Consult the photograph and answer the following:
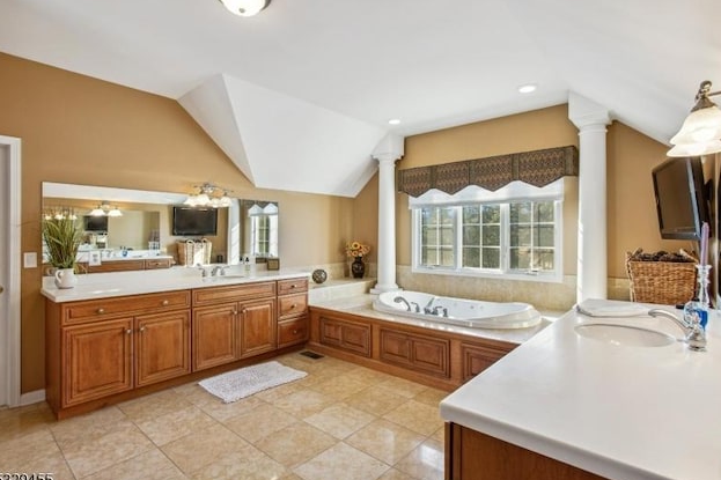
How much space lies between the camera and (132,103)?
3413 millimetres

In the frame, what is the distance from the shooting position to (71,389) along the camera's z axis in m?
2.64

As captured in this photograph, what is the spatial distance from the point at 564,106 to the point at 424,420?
3258mm

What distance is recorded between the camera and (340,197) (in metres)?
5.46

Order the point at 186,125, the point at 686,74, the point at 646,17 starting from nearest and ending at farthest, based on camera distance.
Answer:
1. the point at 646,17
2. the point at 686,74
3. the point at 186,125

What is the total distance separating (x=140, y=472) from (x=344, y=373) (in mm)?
1860

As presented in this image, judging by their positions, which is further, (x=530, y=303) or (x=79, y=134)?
(x=530, y=303)

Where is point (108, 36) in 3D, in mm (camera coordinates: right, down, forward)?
(-1747, -1410, 2613)

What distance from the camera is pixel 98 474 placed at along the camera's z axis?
6.77 ft

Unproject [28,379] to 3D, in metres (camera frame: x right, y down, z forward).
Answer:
(-2.58, 1.09, 2.91)

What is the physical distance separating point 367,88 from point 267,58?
95 centimetres

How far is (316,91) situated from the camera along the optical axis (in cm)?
348

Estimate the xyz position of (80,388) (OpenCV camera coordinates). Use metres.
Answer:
(-2.01, 1.06, 2.69)

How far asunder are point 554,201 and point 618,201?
568mm

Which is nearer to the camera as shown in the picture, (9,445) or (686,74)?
(686,74)

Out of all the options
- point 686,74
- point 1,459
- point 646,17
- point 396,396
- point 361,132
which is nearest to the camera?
point 646,17

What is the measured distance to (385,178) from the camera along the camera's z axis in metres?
4.91

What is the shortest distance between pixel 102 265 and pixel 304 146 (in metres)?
2.31

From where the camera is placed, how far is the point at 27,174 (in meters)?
2.90

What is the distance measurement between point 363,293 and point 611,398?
13.3ft

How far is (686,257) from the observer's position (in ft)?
8.60

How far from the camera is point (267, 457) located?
2.23 metres

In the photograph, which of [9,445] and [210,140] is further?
[210,140]
